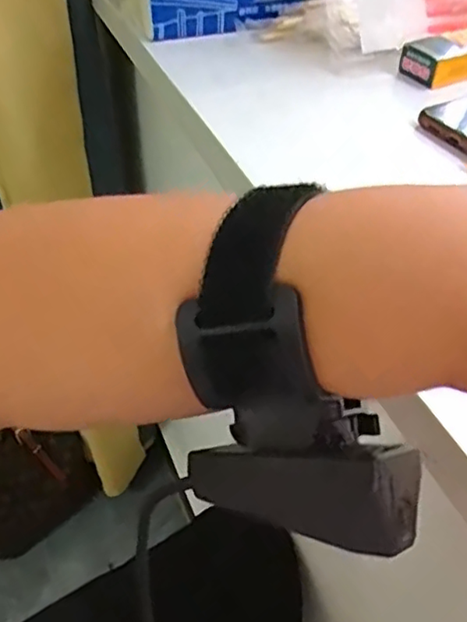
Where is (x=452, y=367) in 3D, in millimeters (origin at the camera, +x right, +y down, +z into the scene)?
(51, 13, 144)

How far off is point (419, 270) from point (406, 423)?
0.131 metres

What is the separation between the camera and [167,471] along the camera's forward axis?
110.6 cm

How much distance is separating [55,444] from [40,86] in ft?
1.877

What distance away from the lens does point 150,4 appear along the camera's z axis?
49.1cm

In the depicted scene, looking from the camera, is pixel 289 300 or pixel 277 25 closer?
pixel 289 300

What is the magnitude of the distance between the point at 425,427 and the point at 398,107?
0.348 metres

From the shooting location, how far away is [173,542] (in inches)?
23.44

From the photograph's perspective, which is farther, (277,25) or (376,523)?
(277,25)

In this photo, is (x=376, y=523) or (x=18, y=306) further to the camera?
(x=18, y=306)

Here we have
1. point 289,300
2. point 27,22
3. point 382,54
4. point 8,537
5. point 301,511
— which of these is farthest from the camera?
point 8,537

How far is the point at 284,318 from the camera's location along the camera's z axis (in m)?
0.158

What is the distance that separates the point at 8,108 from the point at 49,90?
49 mm

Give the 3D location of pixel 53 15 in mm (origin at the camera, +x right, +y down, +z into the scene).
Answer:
(-183, -300, 625)

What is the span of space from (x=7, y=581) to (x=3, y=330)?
3.222ft

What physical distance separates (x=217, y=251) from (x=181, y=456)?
3.261 feet

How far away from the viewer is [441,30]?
1.654ft

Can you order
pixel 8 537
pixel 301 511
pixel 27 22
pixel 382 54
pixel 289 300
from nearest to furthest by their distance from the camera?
1. pixel 289 300
2. pixel 301 511
3. pixel 382 54
4. pixel 27 22
5. pixel 8 537

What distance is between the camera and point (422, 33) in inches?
19.28

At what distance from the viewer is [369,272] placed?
151 mm

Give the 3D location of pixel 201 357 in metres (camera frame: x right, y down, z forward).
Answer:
(-0.009, 0.013, 0.167)

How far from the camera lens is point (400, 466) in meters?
0.177

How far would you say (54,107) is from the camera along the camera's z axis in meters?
0.692
